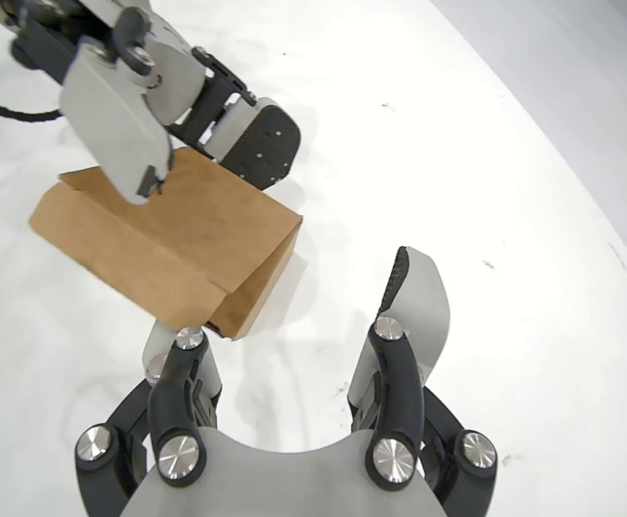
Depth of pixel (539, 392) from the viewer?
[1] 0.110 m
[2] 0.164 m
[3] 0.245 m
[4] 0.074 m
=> 3
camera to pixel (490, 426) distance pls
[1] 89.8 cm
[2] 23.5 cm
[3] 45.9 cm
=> 2
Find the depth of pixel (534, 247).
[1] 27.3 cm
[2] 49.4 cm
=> 1
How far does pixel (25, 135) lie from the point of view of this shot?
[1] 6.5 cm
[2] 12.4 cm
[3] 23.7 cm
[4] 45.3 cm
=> 3
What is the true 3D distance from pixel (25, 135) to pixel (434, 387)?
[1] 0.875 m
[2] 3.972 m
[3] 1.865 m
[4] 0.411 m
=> 4
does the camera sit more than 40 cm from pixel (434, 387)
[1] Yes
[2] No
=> 2
